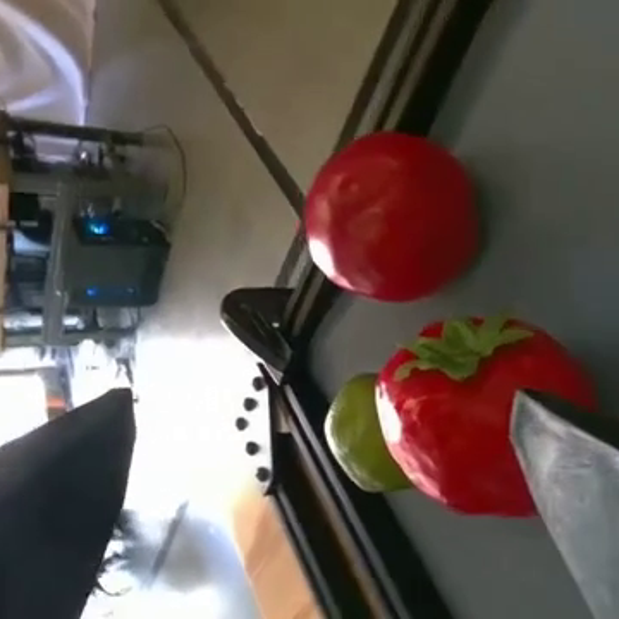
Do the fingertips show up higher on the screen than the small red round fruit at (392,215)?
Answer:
No
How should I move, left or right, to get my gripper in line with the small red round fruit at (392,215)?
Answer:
Right
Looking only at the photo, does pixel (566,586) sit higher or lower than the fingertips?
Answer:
Lower
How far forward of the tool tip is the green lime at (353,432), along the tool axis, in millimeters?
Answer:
110 millimeters
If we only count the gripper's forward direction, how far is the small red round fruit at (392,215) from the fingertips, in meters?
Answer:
0.109 meters
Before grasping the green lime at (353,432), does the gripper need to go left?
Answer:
No
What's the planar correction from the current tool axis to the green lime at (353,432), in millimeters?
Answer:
Right: 22 millimeters / down: 73 millimeters
